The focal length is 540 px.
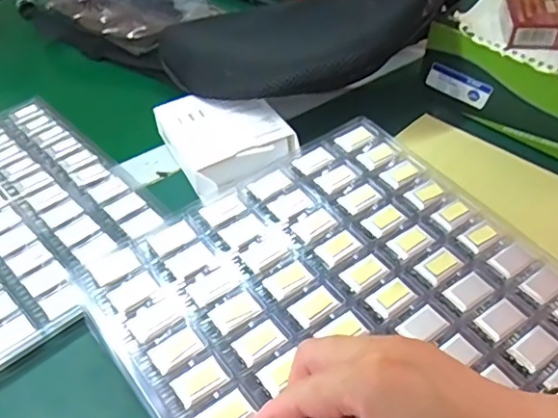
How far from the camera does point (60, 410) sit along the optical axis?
1.195 ft

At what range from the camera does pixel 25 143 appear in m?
0.518

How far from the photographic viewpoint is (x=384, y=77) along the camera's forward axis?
23.35 inches

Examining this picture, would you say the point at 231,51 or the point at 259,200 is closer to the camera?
the point at 259,200

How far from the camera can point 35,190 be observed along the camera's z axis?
47.0 centimetres

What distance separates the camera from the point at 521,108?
20.14 inches

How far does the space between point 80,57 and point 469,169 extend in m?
0.463

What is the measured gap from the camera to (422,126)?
561 millimetres

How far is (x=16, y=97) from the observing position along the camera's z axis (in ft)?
2.253

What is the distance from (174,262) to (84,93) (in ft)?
1.264

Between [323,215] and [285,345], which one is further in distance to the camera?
[323,215]

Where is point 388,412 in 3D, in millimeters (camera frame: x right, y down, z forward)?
(46, 85, 217)

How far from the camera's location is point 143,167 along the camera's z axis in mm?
516

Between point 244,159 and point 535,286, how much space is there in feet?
0.852

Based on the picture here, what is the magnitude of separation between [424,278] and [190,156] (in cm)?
24.3

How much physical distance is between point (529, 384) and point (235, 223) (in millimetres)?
216

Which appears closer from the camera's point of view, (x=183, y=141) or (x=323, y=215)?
(x=323, y=215)

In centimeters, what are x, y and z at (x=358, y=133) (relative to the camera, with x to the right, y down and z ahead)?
(6.5, -6.0, 45.2)

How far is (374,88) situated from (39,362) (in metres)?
0.427

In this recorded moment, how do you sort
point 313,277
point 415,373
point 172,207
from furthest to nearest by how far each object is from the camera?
point 172,207 > point 313,277 > point 415,373

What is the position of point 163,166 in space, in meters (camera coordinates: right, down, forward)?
(-0.107, -0.038, 0.516)

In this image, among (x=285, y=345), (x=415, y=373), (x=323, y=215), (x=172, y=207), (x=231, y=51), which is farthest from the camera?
(x=231, y=51)

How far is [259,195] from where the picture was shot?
1.337ft
